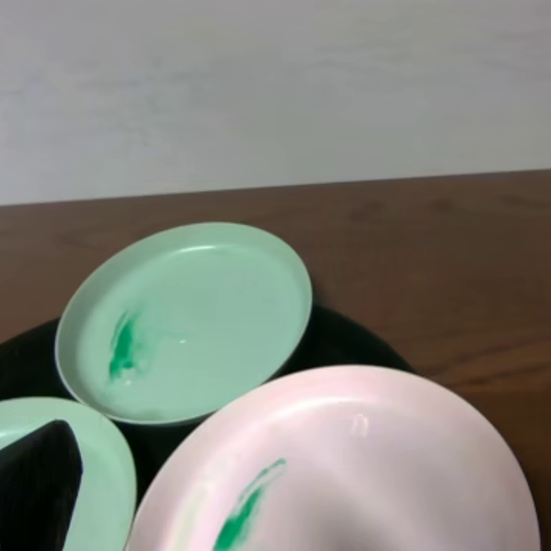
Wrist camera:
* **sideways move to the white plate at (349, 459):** Right by 2.1 cm.
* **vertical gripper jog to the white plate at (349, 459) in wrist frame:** Down by 12.8 cm.
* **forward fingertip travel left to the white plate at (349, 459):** 12.6 cm.
